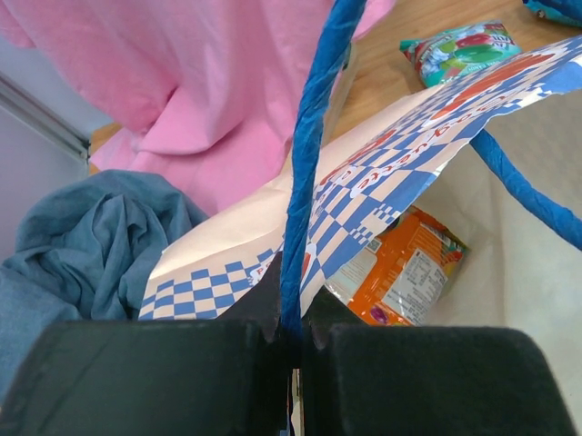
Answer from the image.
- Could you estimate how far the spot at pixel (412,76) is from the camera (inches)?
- 18 in.
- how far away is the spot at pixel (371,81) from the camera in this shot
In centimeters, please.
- 48 cm.
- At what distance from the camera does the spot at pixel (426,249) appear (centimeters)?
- 33 cm.
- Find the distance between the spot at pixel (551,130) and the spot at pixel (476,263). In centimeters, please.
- 18 cm.
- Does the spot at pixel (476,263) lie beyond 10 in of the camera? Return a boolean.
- True
